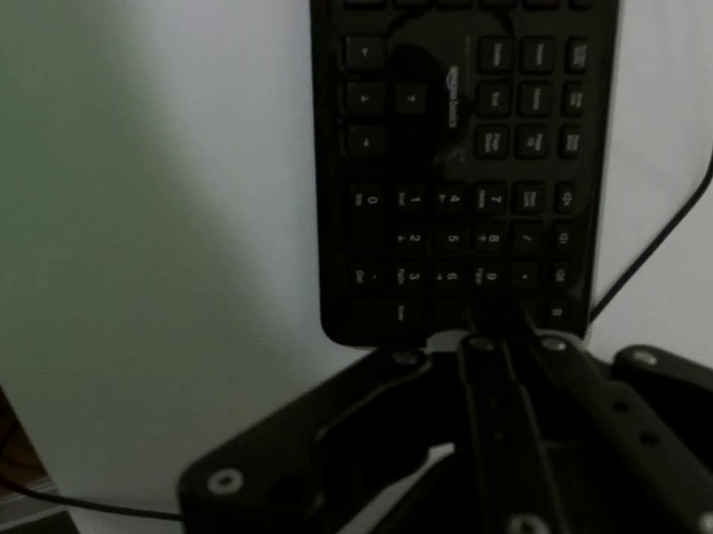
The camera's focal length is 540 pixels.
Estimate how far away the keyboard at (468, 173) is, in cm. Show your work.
Real size ≈ 13.6 cm
Edge pixels: (316, 173), (602, 173)
Size in pixels = 602 − 316 = 286 px
Distance from the camera = focal length × real size ÷ size in pixels = 540 × 13.6 ÷ 286 = 25.7 cm
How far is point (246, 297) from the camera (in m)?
0.277
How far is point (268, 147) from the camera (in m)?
0.259
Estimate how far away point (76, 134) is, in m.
0.248
